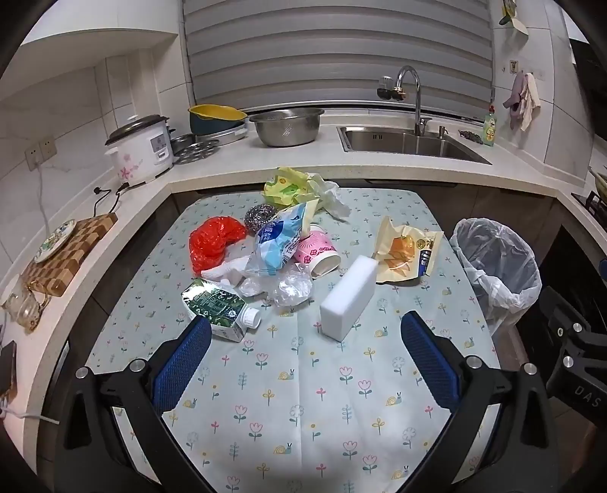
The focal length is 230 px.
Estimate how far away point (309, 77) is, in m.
0.91
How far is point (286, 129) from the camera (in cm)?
70.8
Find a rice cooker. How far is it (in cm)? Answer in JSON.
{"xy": [140, 151], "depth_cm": 59.4}
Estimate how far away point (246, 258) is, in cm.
36.9
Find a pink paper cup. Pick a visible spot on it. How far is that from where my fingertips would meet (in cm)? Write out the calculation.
Where the fingertips would meet: at (304, 307), depth ≈ 13.1 cm
Pink paper cup: at (315, 252), depth ≈ 36.9 cm
Ahead = object depth − fingertip depth = 36.9 − 13.1 = 23.8 cm
Right of the fingertips ≈ 1.7 cm
Down from the fingertips ≈ -2.5 cm
Total distance = √(ahead² + right² + down²) = √(23.8² + 1.7² + (-2.5)²) = 24.0 cm
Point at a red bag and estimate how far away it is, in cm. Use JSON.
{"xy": [209, 240], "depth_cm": 39.7}
